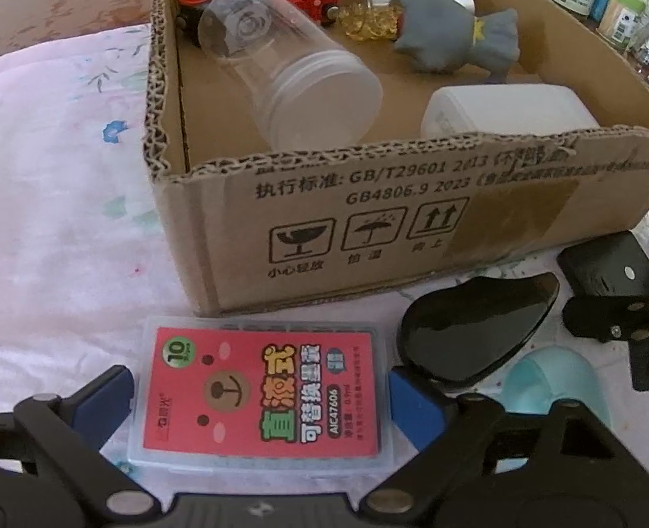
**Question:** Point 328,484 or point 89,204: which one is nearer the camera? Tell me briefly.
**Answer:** Looks like point 328,484.

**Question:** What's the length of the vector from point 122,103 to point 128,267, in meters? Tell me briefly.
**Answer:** Estimated: 0.119 metres.

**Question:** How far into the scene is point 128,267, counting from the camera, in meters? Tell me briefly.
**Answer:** 0.169 metres from the camera.

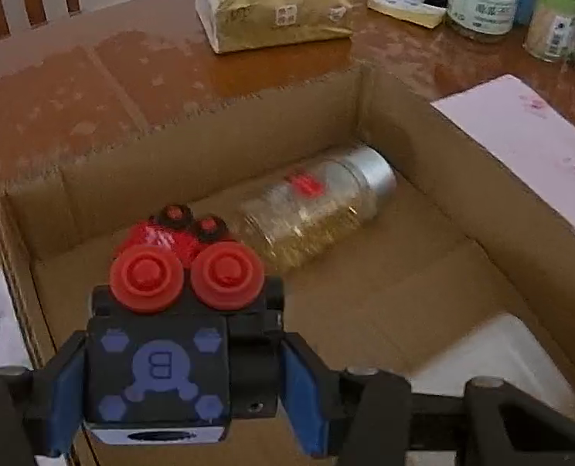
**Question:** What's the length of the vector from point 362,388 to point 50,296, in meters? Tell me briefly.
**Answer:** Estimated: 0.237 metres.

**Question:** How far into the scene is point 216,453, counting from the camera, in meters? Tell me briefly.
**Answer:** 0.247 metres from the camera.

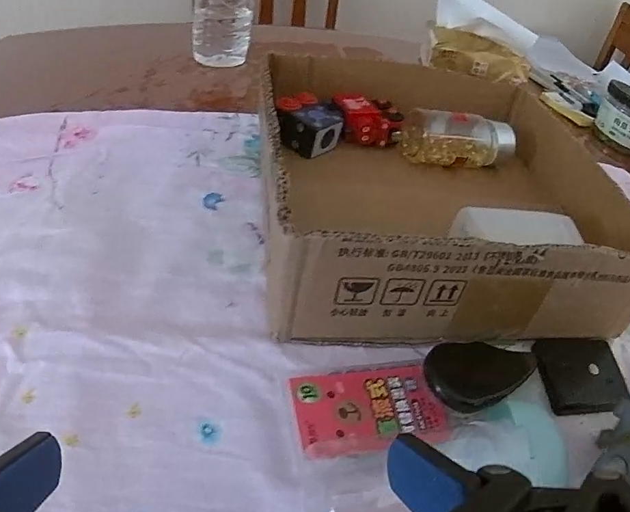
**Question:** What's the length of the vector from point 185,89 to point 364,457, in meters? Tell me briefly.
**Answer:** Estimated: 0.399 metres.

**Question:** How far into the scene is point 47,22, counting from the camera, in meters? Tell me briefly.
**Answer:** 1.131 metres from the camera.

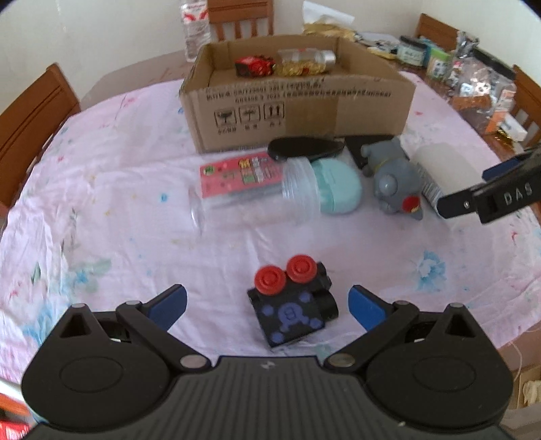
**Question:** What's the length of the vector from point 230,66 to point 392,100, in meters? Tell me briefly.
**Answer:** Estimated: 0.297 metres.

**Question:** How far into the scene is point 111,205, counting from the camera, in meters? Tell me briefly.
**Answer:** 0.226 metres from the camera.

